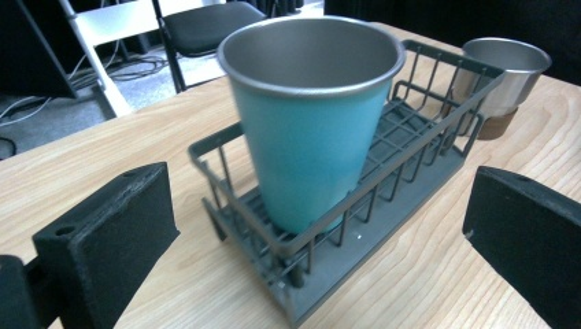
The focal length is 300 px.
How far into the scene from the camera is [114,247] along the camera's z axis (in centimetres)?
6.2

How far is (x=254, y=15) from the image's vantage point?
1133 millimetres

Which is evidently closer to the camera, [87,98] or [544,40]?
[544,40]

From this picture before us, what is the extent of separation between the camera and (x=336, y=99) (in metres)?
0.11

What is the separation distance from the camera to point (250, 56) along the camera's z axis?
0.534 ft

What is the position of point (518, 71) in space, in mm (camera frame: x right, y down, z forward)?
(208, -85, 269)

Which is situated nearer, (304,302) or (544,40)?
(304,302)

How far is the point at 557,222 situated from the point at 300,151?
91 mm

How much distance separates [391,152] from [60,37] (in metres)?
1.96

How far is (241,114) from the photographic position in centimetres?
14.0

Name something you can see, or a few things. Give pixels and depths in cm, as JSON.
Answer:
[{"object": "teal cup", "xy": [310, 117], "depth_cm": 11.8}]

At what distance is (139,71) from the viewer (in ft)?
5.76

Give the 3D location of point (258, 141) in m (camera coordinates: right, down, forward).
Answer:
(-0.015, -0.011, 0.143)

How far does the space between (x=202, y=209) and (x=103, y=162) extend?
0.460 feet

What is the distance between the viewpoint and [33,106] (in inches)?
61.06

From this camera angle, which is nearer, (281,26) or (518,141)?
(281,26)

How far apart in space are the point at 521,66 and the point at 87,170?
0.47 meters

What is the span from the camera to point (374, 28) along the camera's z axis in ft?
0.51
